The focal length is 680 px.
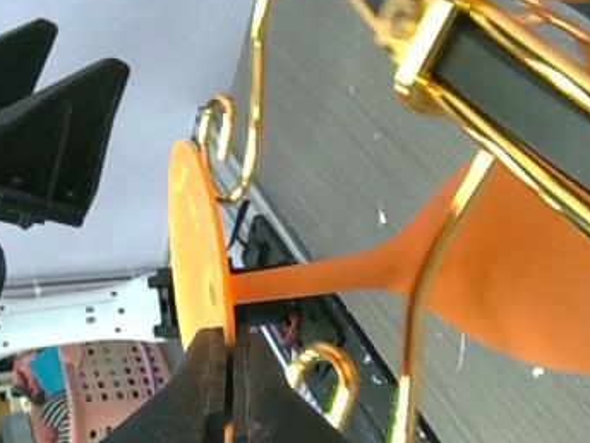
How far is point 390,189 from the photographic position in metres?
0.580

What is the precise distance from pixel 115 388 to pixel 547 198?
3.028 ft

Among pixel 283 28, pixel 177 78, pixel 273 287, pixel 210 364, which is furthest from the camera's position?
pixel 177 78

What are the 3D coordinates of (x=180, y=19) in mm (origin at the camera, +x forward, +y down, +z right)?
(817, -243, -139)

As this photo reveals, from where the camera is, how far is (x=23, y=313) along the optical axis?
588mm

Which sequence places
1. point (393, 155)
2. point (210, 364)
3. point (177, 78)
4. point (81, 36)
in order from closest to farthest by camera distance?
point (210, 364), point (393, 155), point (81, 36), point (177, 78)

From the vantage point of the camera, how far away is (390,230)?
58.1cm

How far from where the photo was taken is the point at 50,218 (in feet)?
1.075

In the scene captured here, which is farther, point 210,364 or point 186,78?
point 186,78

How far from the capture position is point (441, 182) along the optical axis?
0.527 meters

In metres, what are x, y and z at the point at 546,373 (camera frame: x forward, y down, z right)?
(0.449, 0.100, 0.164)

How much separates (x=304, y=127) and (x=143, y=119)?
28.3 centimetres

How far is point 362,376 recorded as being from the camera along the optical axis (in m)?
0.618

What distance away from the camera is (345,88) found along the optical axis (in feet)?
2.062

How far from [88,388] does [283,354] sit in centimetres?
35.9

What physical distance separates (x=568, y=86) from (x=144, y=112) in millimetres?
818

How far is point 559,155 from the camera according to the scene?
10.1 cm

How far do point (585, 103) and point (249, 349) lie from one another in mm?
67

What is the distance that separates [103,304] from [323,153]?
254mm

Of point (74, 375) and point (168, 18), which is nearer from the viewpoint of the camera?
point (168, 18)

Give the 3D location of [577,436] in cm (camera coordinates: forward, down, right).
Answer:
(43.0, 13.6, 17.7)

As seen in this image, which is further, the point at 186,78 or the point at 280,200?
the point at 186,78

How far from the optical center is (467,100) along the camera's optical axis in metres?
0.111
